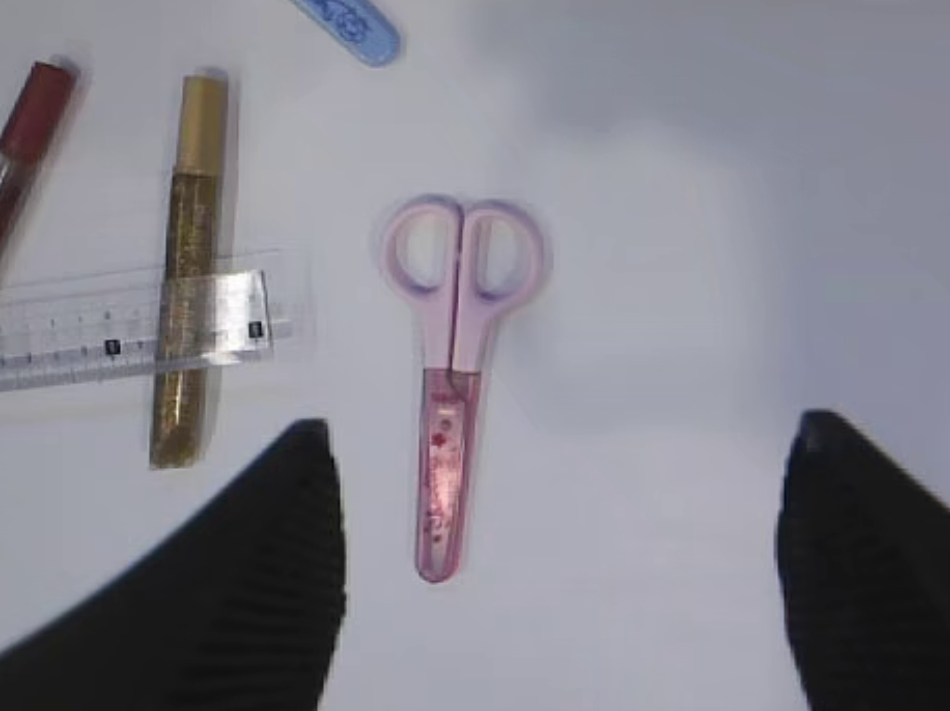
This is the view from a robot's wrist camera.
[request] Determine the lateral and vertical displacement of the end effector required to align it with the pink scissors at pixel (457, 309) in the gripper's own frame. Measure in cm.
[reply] Shift 2.8 cm to the left and 8.7 cm down.
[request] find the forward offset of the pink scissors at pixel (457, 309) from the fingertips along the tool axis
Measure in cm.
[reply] The pink scissors at pixel (457, 309): 19.0 cm.
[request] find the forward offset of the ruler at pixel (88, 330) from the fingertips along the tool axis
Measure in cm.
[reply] The ruler at pixel (88, 330): 20.4 cm.
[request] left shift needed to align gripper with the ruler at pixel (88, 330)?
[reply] Yes.
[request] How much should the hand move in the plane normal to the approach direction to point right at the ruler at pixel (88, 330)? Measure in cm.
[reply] Aligning the claw with the ruler at pixel (88, 330) in the tool frame takes 15.3 cm to the left and 10.0 cm down.
